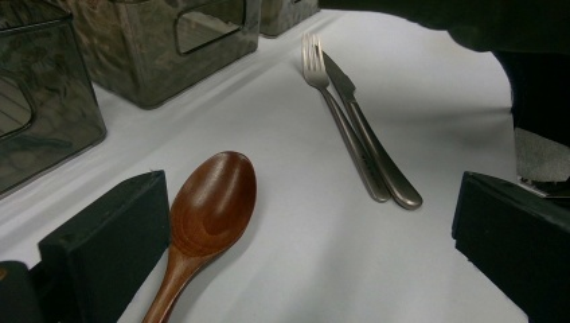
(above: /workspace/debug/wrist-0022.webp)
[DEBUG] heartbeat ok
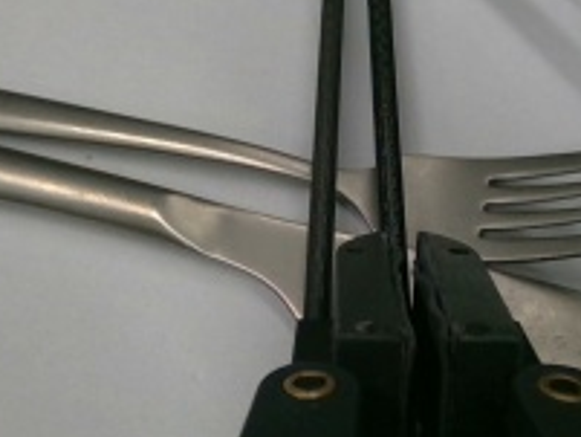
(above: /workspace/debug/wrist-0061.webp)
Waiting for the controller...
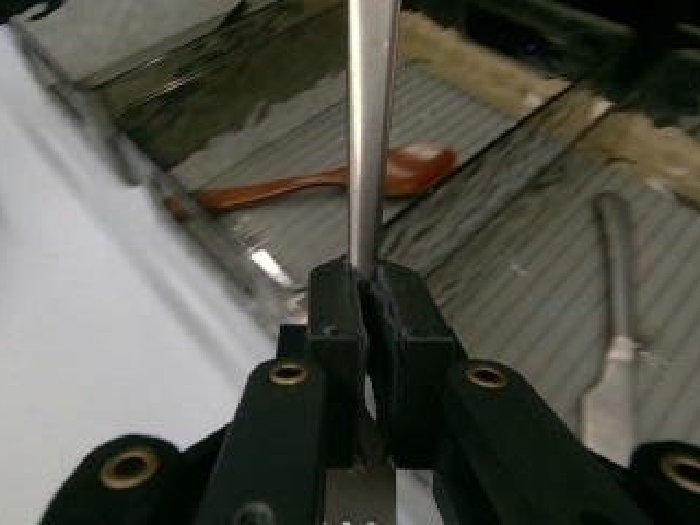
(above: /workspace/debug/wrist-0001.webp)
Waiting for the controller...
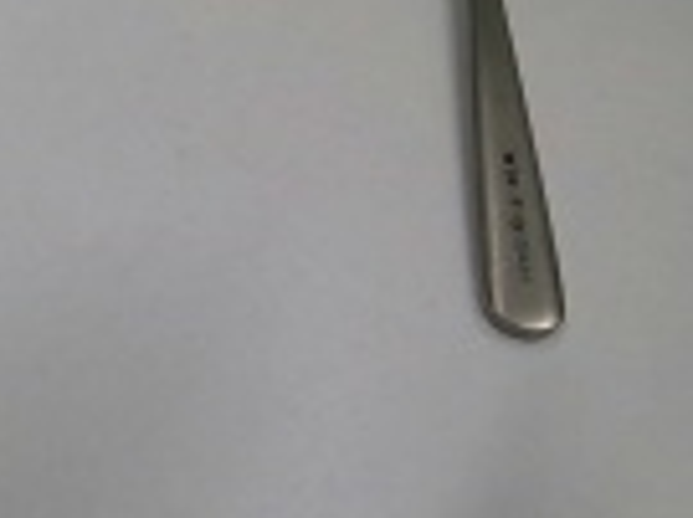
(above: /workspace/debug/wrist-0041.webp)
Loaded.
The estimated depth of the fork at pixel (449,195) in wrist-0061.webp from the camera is 0.123 m.
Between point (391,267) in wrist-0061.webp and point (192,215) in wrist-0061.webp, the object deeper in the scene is point (192,215) in wrist-0061.webp.
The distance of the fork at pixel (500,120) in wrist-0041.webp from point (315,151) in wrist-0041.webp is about 0.036 m.
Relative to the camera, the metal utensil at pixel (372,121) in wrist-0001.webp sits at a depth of 0.086 m.
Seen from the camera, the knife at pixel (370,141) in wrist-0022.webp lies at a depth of 0.224 m.
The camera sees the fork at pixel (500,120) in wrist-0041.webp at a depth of 0.214 m.
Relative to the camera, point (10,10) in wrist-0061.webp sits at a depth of 0.165 m.
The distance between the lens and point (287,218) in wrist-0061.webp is 0.128 m.
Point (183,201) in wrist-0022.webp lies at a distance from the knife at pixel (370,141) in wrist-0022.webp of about 0.144 m.
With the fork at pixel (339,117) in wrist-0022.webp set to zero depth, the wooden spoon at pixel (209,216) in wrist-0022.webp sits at -0.097 m.
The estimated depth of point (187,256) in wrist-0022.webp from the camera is 0.135 m.
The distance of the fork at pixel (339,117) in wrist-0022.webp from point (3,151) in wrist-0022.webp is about 0.211 m.
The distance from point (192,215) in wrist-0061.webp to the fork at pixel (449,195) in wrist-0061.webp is 0.052 m.
